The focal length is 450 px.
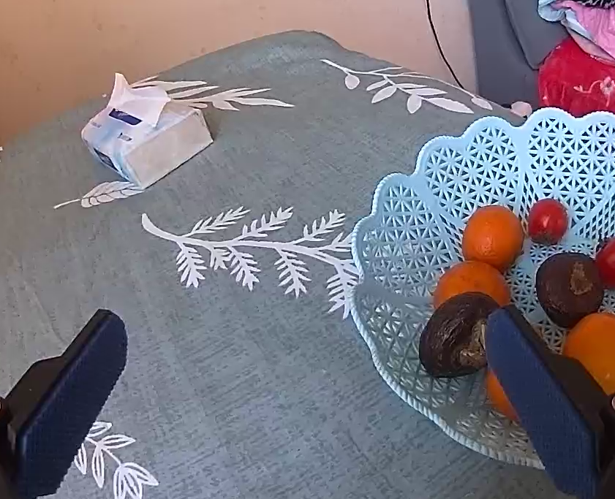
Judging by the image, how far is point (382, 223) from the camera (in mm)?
239

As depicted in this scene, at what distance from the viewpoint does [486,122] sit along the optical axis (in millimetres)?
256

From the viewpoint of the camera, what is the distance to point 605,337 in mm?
165

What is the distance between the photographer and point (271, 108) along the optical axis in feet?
1.515

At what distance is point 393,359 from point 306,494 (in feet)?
0.245

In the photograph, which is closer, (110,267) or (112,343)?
(112,343)

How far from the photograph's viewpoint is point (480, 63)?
151.4cm

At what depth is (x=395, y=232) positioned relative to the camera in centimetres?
24.4

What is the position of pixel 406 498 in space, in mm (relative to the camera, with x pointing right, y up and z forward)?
(42, -110, 171)

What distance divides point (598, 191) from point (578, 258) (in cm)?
6.8

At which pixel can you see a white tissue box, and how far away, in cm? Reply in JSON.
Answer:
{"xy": [149, 139], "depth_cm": 38.5}

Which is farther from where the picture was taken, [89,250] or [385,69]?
[385,69]

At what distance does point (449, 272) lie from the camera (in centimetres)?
21.8

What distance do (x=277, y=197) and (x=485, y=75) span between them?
1502 mm

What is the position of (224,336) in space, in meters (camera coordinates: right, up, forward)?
(-0.049, -0.053, 0.264)

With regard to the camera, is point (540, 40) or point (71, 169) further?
point (540, 40)

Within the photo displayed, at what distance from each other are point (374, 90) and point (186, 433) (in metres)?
0.367

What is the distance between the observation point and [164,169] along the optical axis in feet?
1.335
